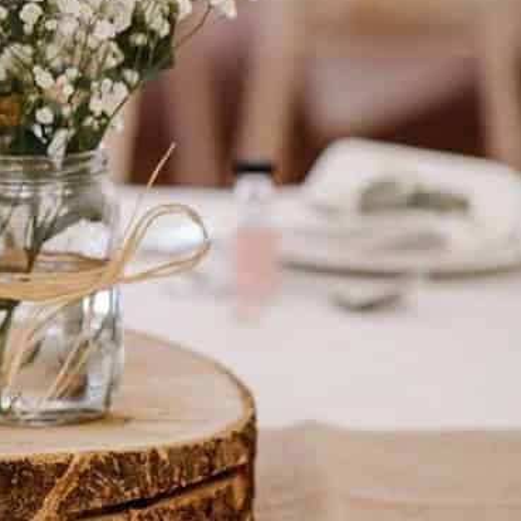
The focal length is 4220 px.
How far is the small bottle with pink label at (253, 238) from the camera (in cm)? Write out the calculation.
Edges: (254, 160), (253, 316)
Actual size ≈ 8.4 cm
Size in pixels = √((254 − 253)² + (316 − 160)²) = 156 px
Depth = focal length × actual size ÷ size in pixels = 4220 × 8.4 ÷ 156 = 227.2 cm
